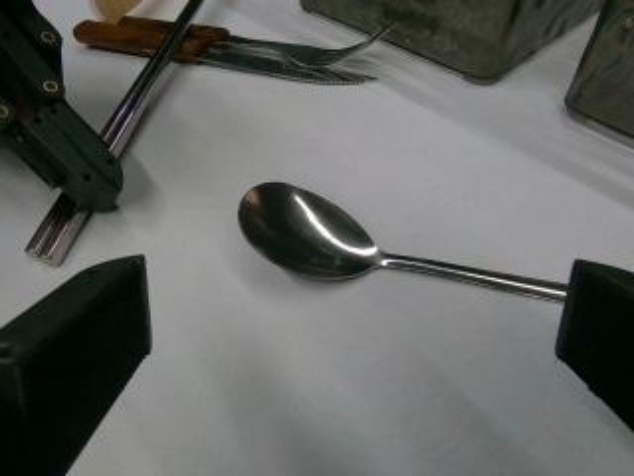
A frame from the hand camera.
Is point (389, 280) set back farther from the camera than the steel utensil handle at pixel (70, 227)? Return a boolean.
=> False
